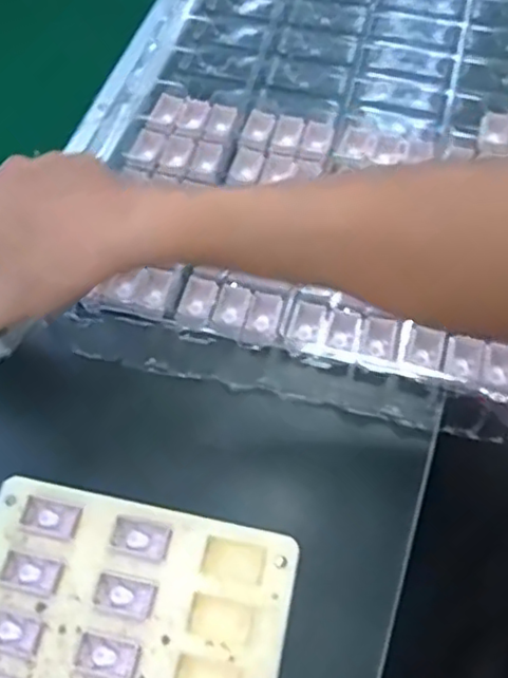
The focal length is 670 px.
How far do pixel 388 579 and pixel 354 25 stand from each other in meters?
0.47

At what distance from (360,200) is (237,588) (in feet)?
0.71

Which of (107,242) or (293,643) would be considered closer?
(107,242)

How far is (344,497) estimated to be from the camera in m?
0.43

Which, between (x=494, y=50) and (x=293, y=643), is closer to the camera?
(x=293, y=643)

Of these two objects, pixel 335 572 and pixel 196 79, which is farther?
pixel 196 79

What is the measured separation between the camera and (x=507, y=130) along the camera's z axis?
1.801 ft

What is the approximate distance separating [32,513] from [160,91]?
0.36 metres

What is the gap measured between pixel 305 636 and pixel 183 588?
88 mm

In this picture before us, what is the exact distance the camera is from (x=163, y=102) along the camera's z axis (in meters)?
0.56

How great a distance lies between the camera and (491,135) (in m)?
0.55

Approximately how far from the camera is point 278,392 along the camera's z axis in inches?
17.53

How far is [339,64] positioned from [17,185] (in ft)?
1.19

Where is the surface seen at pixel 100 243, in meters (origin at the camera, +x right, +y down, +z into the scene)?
(-0.070, -0.043, 0.301)

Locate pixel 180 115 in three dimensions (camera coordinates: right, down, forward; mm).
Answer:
(-63, -184, 562)

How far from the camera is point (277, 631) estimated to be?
350 millimetres

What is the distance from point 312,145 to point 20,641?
41.2 centimetres

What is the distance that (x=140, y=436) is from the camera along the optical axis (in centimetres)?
43.8

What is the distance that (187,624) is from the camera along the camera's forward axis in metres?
0.35

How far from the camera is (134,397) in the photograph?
445 millimetres

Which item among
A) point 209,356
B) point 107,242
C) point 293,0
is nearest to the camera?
point 107,242

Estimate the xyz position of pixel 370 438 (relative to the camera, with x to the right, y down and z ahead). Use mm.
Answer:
(74, 66, 433)

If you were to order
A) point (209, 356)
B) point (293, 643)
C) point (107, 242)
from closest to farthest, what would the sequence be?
point (107, 242) < point (293, 643) < point (209, 356)
